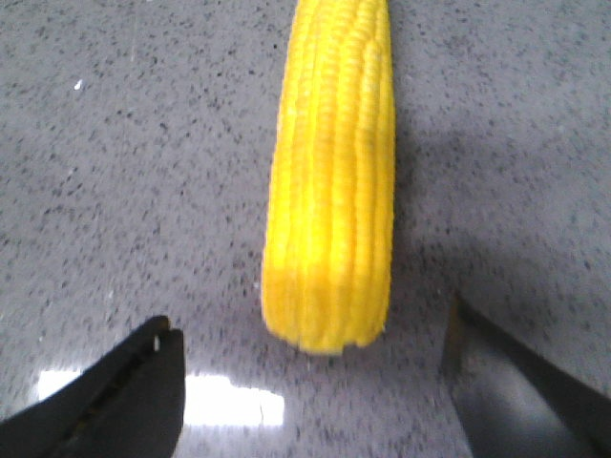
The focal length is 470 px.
- How far forward is the corn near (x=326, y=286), measured from the fingertips along where the gripper points (millimetres)?
- 53 millimetres
- Which way, and how far, should the hand shift sideways to be centered on the corn (millimetres)?
- right 5 millimetres
